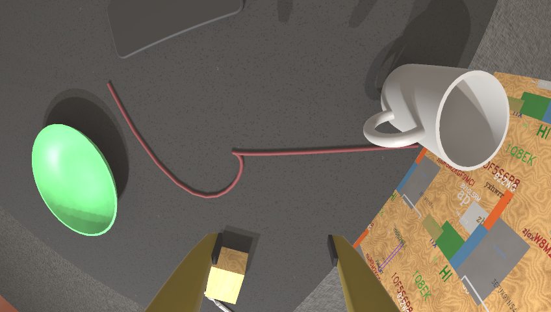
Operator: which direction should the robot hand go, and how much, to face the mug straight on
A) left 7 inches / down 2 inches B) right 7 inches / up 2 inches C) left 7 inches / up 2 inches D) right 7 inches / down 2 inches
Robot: B) right 7 inches / up 2 inches
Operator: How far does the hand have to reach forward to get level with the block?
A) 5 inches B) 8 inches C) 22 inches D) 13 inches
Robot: A) 5 inches
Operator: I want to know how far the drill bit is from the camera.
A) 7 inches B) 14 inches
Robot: B) 14 inches
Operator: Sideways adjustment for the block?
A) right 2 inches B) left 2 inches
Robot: B) left 2 inches
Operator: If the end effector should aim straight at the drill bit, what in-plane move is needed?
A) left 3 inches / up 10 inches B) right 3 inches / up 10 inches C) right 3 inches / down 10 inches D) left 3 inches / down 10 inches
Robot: D) left 3 inches / down 10 inches
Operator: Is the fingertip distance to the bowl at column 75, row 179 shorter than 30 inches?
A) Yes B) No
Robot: A) Yes
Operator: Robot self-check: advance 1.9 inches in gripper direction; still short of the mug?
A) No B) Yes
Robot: B) Yes
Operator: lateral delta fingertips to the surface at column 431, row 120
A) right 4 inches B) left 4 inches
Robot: A) right 4 inches
